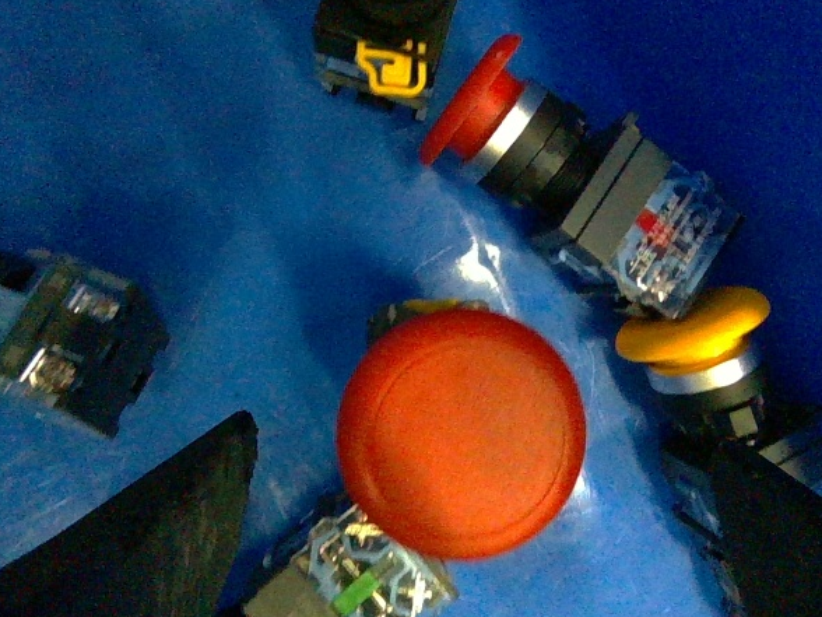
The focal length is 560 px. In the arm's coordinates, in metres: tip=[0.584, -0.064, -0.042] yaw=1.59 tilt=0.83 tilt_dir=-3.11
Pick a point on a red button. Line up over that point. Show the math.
Red button: pixel (462, 430)
Spot straight below the gripper: (483, 436)
Gap right in the image ≈ -0.005 m
Gap up in the image ≈ -0.002 m
Image right, in the arm's axes = (cos(yaw), sin(yaw)) = (cos(1.59), sin(1.59)) = (-0.019, 1.000)
Image up, in the arm's axes = (-sin(yaw), cos(yaw)) = (-1.000, -0.019)
Move = gap right × image right + gap up × image up = -0.005 × (-0.019, 1.000) + (-0.002) × (-1.000, -0.019) = (0.002, -0.005) m
New position = tip + move = (0.584, -0.064) + (0.002, -0.005) = (0.586, -0.069) m
Length of the move = √(0.002² + (-0.005)²) = 0.005 m
Lined up to begin with (within 0.02 m)? 0.005 < 0.02, so yes
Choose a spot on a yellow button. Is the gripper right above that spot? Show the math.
Yellow button: pixel (694, 326)
Spot straight below the gripper: (483, 436)
Gap right in the image ≈ 0.053 m
Gap up in the image ≈ 0.029 m
Image right, in the arm's axes = (cos(yaw), sin(yaw)) = (cos(1.59), sin(1.59)) = (-0.019, 1.000)
Image up, in the arm's axes = (-sin(yaw), cos(yaw)) = (-1.000, -0.019)
Move = gap right × image right + gap up × image up = 0.053 × (-0.019, 1.000) + 0.029 × (-1.000, -0.019) = (-0.030, 0.052) m
New position = tip + move = (0.584, -0.064) + (-0.030, 0.052) = (0.554, -0.012) m
Length of the move = √((-0.030)² + 0.052²) = 0.060 m
Lined up (within 0.02 m)? 0.060 ≥ 0.02, so no
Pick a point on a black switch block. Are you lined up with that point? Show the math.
Black switch block: pixel (379, 39)
Spot straight below the gripper: (483, 436)
Gap right in the image ≈ -0.022 m
Gap up in the image ≈ 0.081 m
Image right, in the arm's axes = (cos(yaw), sin(yaw)) = (cos(1.59), sin(1.59)) = (-0.019, 1.000)
Image up, in the arm's axes = (-sin(yaw), cos(yaw)) = (-1.000, -0.019)
Move = gap right × image right + gap up × image up = -0.022 × (-0.019, 1.000) + 0.081 × (-1.000, -0.019) = (-0.081, -0.024) m
New position = tip + move = (0.584, -0.064) + (-0.081, -0.024) = (0.503, -0.088) m
Length of the move = √((-0.081)² + (-0.024)²) = 0.084 m
Lined up (within 0.02 m)? 0.084 ≥ 0.02, so no
